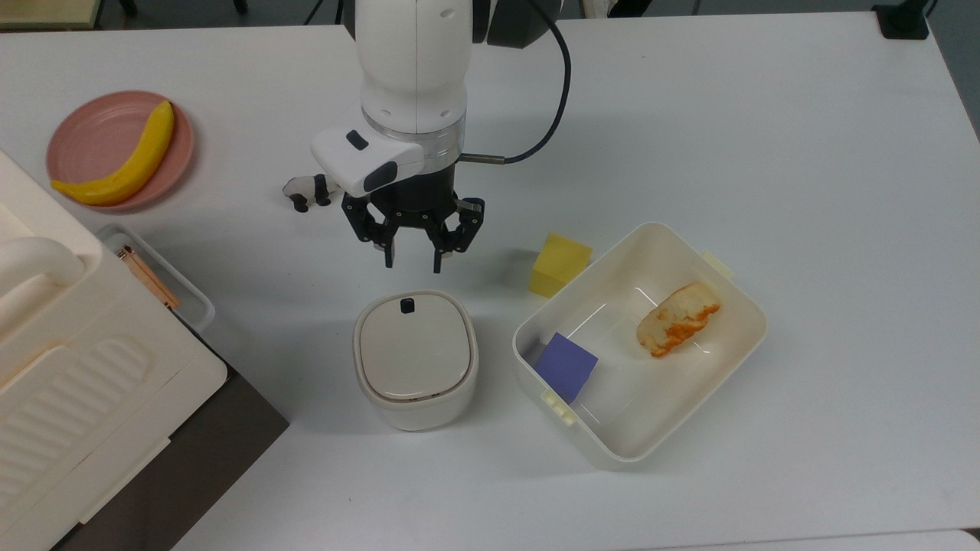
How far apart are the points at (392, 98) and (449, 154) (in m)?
0.078
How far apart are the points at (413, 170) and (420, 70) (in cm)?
9.8
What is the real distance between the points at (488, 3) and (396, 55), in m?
0.111
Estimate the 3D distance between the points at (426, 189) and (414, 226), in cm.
8.5
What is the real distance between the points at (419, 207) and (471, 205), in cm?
6.7
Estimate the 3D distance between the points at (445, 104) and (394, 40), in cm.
7.3
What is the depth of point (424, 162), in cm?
56.6
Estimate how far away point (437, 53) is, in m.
0.483
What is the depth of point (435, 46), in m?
0.478
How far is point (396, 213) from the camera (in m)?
0.655
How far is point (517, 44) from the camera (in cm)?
59.1
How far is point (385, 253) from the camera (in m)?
0.724
